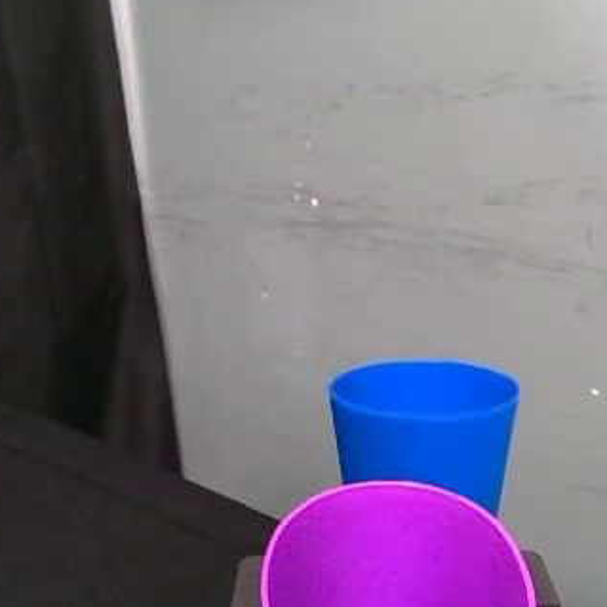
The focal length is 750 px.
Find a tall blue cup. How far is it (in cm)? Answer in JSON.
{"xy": [432, 423], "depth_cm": 22.1}
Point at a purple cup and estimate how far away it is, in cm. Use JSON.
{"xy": [398, 598], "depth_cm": 17.0}
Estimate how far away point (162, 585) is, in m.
0.446
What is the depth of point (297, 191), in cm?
81.3
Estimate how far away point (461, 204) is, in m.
0.677
